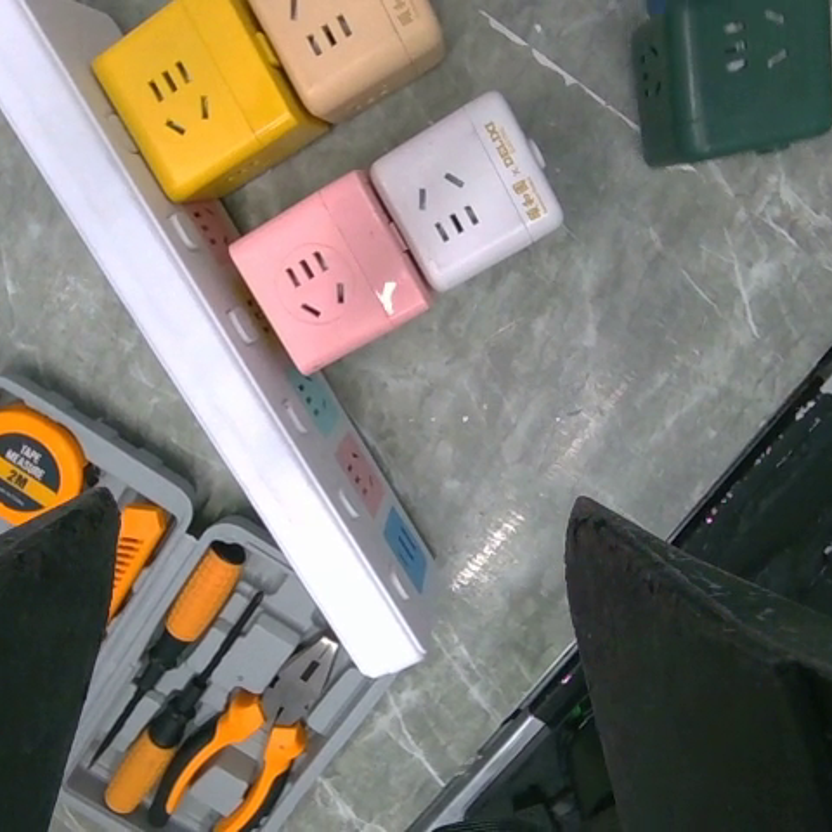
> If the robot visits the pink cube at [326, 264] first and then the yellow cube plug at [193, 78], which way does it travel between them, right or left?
left
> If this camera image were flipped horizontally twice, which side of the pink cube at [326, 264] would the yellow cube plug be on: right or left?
left
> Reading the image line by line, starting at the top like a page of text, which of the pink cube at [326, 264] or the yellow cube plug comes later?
the pink cube
